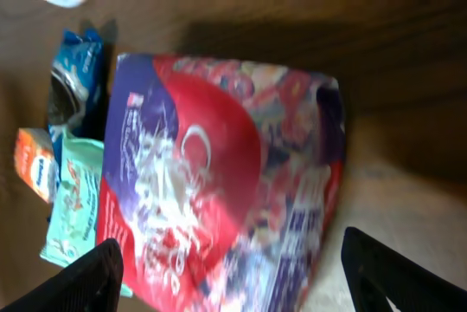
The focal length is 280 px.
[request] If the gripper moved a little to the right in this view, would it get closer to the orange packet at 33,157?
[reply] no
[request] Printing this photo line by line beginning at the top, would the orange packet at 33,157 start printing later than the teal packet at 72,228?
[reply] no
